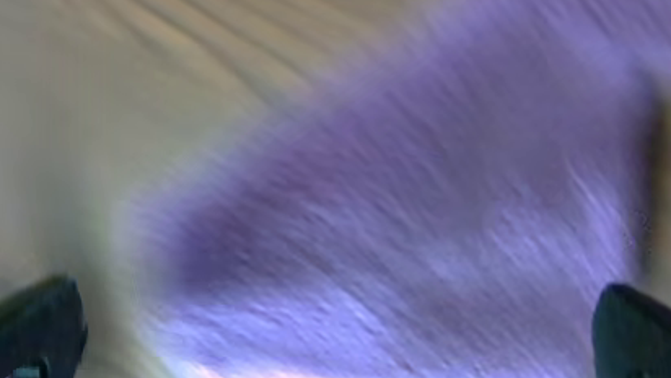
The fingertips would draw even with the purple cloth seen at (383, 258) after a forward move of 12 cm.
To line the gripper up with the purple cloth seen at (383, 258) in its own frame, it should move 2 cm right and 8 cm down.
